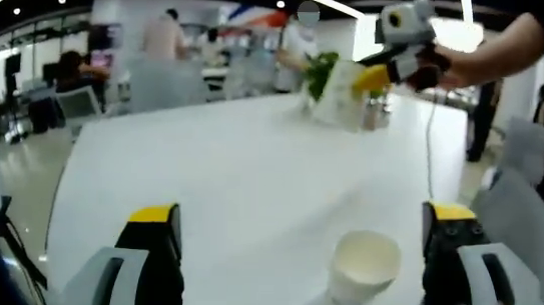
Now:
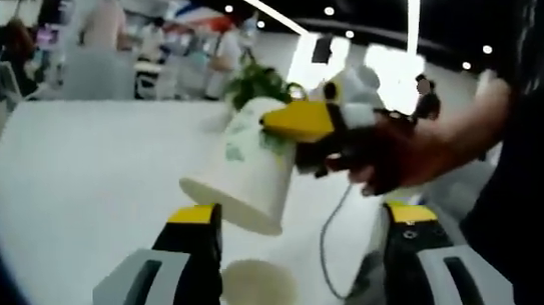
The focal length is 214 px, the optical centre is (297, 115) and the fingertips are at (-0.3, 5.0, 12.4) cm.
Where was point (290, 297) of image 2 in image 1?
[394, 265]
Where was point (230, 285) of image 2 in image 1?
[341, 253]
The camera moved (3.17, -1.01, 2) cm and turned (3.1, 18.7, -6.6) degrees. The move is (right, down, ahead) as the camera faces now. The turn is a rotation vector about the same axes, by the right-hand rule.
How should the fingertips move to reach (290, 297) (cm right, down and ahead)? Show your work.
Match in image 1: (394, 265)
Lens distortion: too large to triangulate
Depth ≈ 14.6 cm
Right of the camera ≈ -0.7 cm
Down from the camera ≈ 17.1 cm
Offset = (right, down, depth) − fingertips = (-0.7, 17.1, 14.6) − (-0.3, 5.0, 12.4) = (-0.4, 12.1, 2.2) cm
Would closing now pinch that exact spot? no
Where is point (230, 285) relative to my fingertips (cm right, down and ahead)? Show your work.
Match in image 1: (341, 253)
Lens distortion: too large to triangulate
Depth ≈ 14.4 cm
Right of the camera ≈ -6.2 cm
Down from the camera ≈ 15.8 cm
Offset = (right, down, depth) − fingertips = (-6.2, 15.8, 14.4) − (-0.3, 5.0, 12.4) = (-5.9, 10.8, 2.0) cm
Would closing now pinch that exact spot? no
